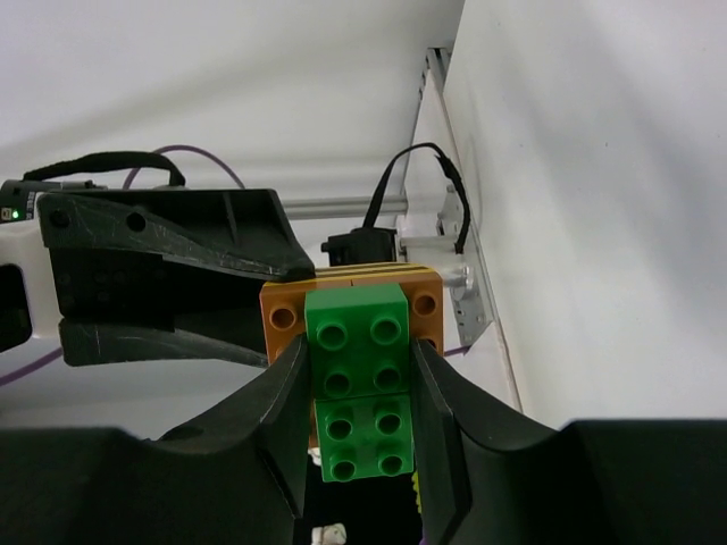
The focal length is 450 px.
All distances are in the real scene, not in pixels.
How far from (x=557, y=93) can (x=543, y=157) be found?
0.05 m

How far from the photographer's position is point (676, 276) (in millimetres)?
229

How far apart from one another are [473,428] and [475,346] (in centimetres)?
47.6

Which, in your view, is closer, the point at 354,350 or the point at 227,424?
the point at 227,424

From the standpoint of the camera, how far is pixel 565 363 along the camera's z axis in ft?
1.13

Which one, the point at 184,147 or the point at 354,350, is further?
the point at 184,147

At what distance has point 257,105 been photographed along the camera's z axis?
29.12 inches

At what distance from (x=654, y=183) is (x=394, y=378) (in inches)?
7.70

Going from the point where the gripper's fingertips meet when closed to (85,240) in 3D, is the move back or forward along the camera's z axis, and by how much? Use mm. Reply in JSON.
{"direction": "forward", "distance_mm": 42}

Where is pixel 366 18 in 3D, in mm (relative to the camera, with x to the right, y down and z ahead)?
(-8, -369, 631)

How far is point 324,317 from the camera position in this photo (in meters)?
0.13

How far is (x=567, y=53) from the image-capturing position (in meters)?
0.31

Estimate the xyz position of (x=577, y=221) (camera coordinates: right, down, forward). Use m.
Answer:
(0.146, -0.040, 0.315)

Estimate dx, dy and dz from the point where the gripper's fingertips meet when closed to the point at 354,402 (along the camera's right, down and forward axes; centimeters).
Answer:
(-0.2, 1.7, -1.0)

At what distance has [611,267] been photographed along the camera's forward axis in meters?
0.28

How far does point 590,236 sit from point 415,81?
530 mm

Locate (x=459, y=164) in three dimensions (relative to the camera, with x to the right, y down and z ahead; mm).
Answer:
(112, -145, 569)

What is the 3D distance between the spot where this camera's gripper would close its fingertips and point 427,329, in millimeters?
22

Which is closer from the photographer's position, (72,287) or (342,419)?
(342,419)

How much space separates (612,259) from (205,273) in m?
0.24

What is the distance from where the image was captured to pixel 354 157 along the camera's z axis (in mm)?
866

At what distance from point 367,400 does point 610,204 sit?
0.22 metres

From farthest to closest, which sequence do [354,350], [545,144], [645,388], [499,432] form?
[545,144] → [645,388] → [354,350] → [499,432]

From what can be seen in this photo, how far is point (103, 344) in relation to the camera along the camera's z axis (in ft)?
0.67

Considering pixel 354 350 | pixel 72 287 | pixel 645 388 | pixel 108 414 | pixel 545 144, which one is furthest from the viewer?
pixel 108 414

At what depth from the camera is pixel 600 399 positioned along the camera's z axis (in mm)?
301

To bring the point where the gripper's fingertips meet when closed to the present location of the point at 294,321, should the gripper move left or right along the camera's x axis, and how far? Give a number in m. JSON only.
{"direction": "left", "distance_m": 0.023}
